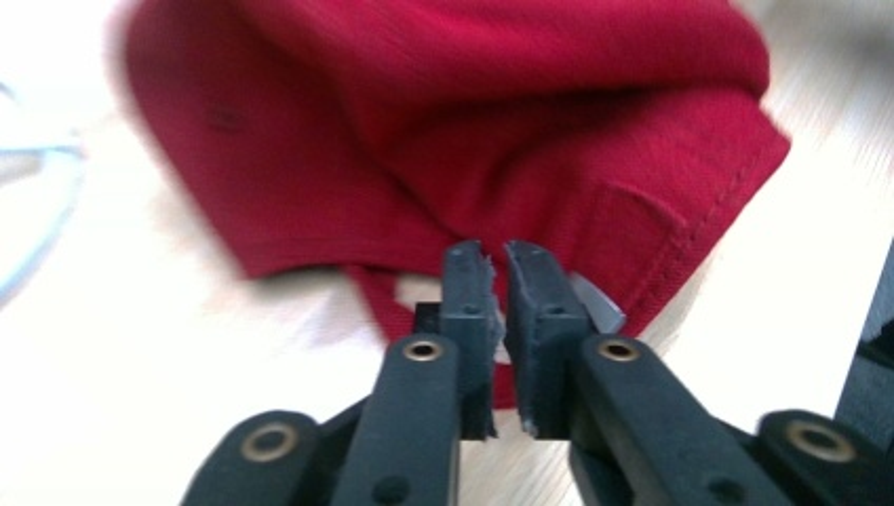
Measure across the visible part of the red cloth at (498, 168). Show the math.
True span ~ 14.5 cm
Edges: (178, 168), (772, 168)
Span in the image = 772 - 178 = 594 px
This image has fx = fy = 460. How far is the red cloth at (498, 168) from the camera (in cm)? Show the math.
Depth = focal length * true span / span in the image = 460 * 14.5 / 594 = 11.2 cm
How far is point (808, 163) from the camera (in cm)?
17.8
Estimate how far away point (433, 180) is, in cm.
12.6
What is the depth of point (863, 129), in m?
0.19
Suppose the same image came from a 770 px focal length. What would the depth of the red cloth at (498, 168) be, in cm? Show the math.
Depth = focal length * true span / span in the image = 770 * 14.5 / 594 = 18.8 cm
